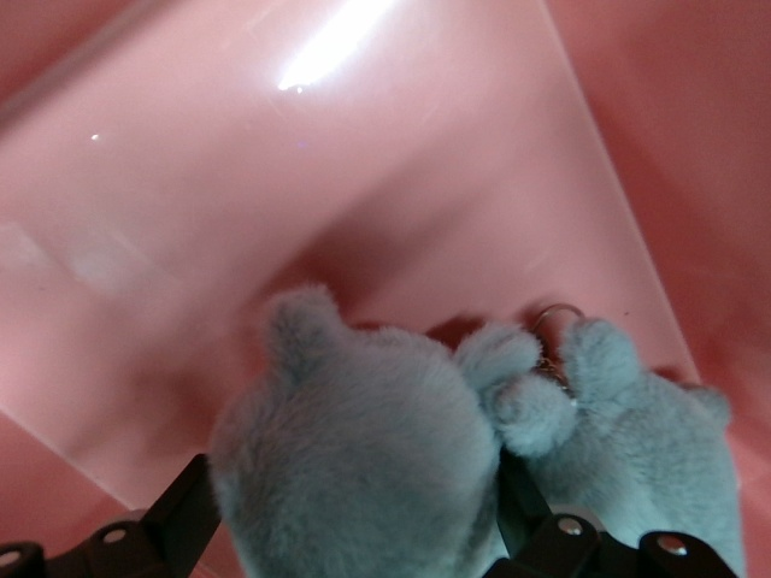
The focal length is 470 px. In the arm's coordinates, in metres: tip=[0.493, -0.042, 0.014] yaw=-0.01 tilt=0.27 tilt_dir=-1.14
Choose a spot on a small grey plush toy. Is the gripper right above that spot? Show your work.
Small grey plush toy: pixel (354, 458)
Spot straight below the gripper: (354, 427)
Offset right in the image ≈ -0.002 m
Offset up in the image ≈ 0.033 m (as if seen from straight overhead; perspective puts the point's pixel below the landing spot)
Image right, in the arm's axes = (cos(yaw), sin(yaw)) = (cos(-0.01), sin(-0.01)) = (1.000, -0.010)
Image up, in the arm's axes = (-sin(yaw), cos(yaw)) = (0.010, 1.000)
Move = offset right × image right + offset up × image up = -0.002 × (1.000, -0.010) + 0.033 × (0.010, 1.000) = (-0.002, 0.033) m
Target = tip + move = (0.493, -0.042) + (-0.002, 0.033) = (0.491, -0.009) m
Length of the move = √((-0.002)² + 0.033²) = 0.033 m
Lined up (within 0.02 m)? 0.033 ≥ 0.02, so no
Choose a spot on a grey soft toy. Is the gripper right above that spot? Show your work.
Grey soft toy: pixel (633, 450)
Spot straight below the gripper: (354, 427)
Offset right in the image ≈ 0.077 m
Offset up in the image ≈ 0.024 m (as if seen from straight overhead; perspective puts the point's pixel below the landing spot)
Image right, in the arm's axes = (cos(yaw), sin(yaw)) = (cos(-0.01), sin(-0.01)) = (1.000, -0.010)
Image up, in the arm's axes = (-sin(yaw), cos(yaw)) = (0.010, 1.000)
Move = offset right × image right + offset up × image up = 0.077 × (1.000, -0.010) + 0.024 × (0.010, 1.000) = (0.077, 0.023) m
Target = tip + move = (0.493, -0.042) + (0.077, 0.023) = (0.570, -0.019) m
Length of the move = √(0.077² + 0.023²) = 0.080 m
Lined up (within 0.02 m)? 0.080 ≥ 0.02, so no
